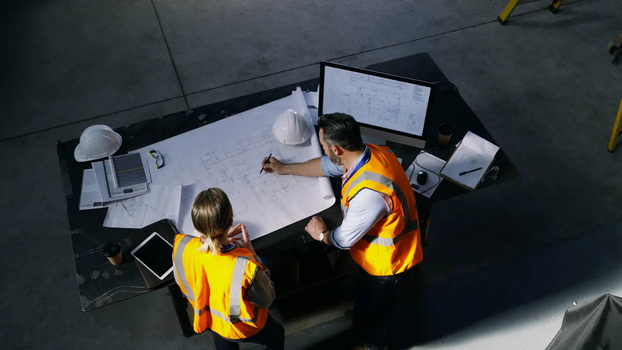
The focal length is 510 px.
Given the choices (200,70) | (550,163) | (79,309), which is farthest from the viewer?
(200,70)

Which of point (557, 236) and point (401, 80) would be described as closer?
point (401, 80)

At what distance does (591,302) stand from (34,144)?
418cm

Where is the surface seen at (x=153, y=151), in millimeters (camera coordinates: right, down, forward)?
(-896, -133, 2895)

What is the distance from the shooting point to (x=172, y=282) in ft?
7.87

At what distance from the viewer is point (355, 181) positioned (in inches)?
88.7

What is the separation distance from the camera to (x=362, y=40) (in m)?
5.14

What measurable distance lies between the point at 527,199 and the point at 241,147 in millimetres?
2280

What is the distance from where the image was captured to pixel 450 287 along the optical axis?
11.2ft

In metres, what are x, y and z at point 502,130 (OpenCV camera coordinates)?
(1.63, -0.38, 4.34)

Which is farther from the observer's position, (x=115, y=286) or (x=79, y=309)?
(x=79, y=309)

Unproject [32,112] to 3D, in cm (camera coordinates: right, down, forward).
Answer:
(-247, -56, 451)

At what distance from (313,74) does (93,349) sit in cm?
298

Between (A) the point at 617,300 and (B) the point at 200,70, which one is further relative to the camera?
(B) the point at 200,70

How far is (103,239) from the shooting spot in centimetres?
254

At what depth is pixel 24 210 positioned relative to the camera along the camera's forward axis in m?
3.85

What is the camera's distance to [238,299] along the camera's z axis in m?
2.06

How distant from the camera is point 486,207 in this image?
12.6 feet

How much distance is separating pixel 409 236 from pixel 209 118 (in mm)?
1419

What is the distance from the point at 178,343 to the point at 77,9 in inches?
158

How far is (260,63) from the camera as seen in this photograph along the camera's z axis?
194 inches

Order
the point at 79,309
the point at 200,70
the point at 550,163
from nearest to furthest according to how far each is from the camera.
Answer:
1. the point at 79,309
2. the point at 550,163
3. the point at 200,70

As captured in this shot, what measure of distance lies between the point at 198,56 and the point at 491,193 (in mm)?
3006
